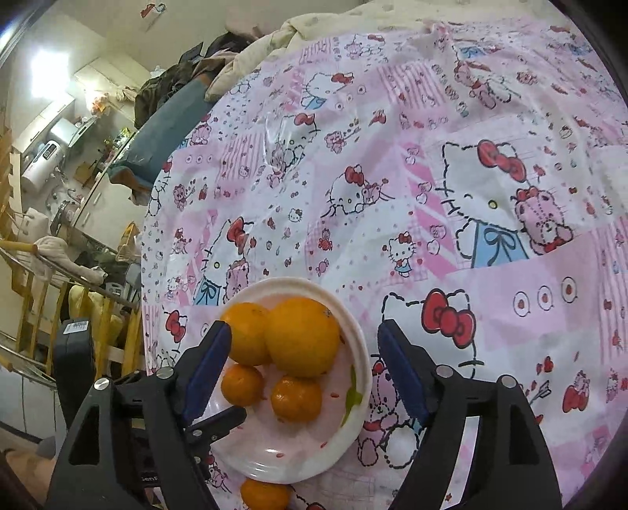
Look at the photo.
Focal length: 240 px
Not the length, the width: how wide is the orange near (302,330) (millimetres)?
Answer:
About 57mm.
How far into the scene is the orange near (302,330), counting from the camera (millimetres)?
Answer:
Somewhere near 165mm.
